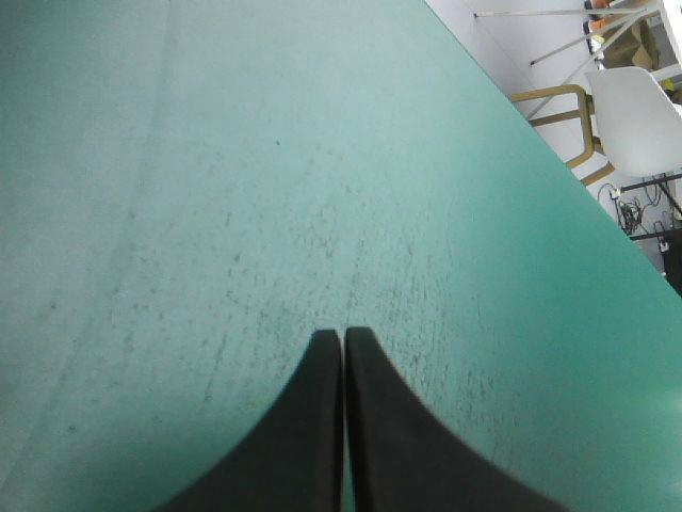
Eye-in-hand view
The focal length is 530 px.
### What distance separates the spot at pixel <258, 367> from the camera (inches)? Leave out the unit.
11.7

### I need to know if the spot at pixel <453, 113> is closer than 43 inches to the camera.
Yes.

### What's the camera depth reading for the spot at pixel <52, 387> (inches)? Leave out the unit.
8.8

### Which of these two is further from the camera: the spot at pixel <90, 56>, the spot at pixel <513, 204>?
spot at pixel <513, 204>

